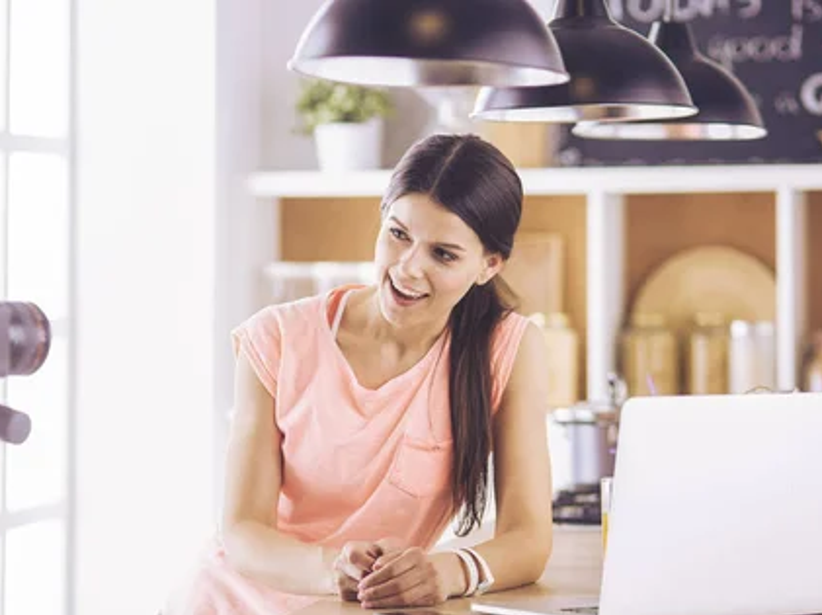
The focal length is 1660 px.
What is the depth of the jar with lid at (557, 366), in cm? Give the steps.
Edges: (550, 313), (570, 406)
Actual size ≈ 26.8 cm
Size in pixels = √((570 - 550)² + (406 - 313)²) = 95 px
Depth = focal length × actual size / size in pixels = 1660 × 26.8 / 95 = 468.3 cm
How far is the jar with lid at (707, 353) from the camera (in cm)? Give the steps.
Edges: (706, 312), (706, 394)
Actual size ≈ 23.0 cm
Size in pixels = 394 - 312 = 82 px
Depth = focal length × actual size / size in pixels = 1660 × 23.0 / 82 = 465.6 cm
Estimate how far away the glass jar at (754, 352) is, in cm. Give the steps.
Edges: (744, 320), (744, 393)
Actual size ≈ 20.1 cm
Size in pixels = 393 - 320 = 73 px
Depth = focal length × actual size / size in pixels = 1660 × 20.1 / 73 = 457.1 cm
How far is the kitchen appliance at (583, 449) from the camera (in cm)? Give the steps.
Edges: (610, 372), (583, 524)
Actual size ≈ 29.7 cm
Size in pixels = √((610 - 583)² + (524 - 372)²) = 154 px
Depth = focal length × actual size / size in pixels = 1660 × 29.7 / 154 = 320.1 cm
